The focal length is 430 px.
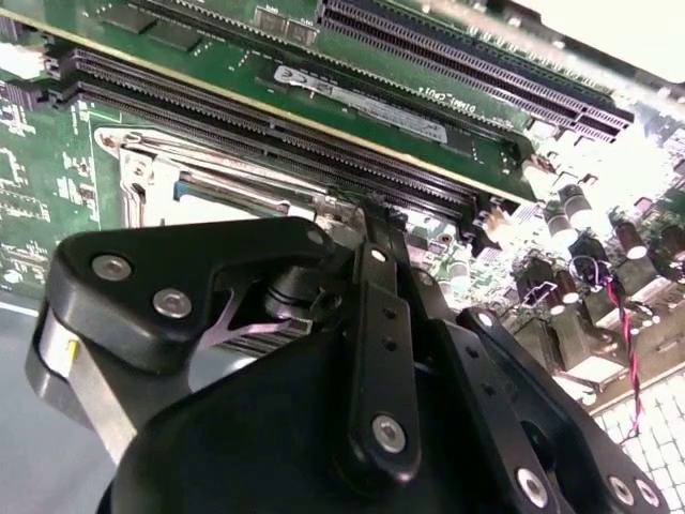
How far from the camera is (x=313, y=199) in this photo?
15.3cm

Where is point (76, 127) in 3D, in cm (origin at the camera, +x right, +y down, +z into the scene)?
(-9.1, -4.4, 14.4)

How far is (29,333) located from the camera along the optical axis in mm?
211

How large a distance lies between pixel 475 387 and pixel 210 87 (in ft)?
0.277

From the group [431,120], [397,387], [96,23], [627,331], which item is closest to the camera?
[397,387]

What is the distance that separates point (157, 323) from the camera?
6.8 cm

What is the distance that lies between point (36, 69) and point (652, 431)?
22.6 centimetres

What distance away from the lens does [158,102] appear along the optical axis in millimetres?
133

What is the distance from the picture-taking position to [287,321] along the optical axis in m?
0.108

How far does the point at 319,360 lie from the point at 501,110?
93 mm

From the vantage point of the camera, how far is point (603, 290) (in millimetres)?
167

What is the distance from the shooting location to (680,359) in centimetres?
14.5

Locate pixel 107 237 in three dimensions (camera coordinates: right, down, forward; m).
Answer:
(-0.043, -0.003, 0.079)

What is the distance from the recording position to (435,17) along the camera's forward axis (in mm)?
109

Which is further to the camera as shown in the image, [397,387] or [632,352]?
[632,352]

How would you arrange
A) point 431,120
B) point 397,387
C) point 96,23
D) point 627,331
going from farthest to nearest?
point 627,331 > point 431,120 > point 96,23 > point 397,387

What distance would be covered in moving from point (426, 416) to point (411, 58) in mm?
85

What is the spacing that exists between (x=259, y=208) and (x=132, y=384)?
0.316ft

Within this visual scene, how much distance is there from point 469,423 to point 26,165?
0.176 meters

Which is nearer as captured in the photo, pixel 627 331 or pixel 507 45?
pixel 507 45

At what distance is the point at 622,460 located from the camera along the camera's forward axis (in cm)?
8.4

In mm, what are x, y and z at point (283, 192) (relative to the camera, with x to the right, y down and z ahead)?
(-21, -22, 152)
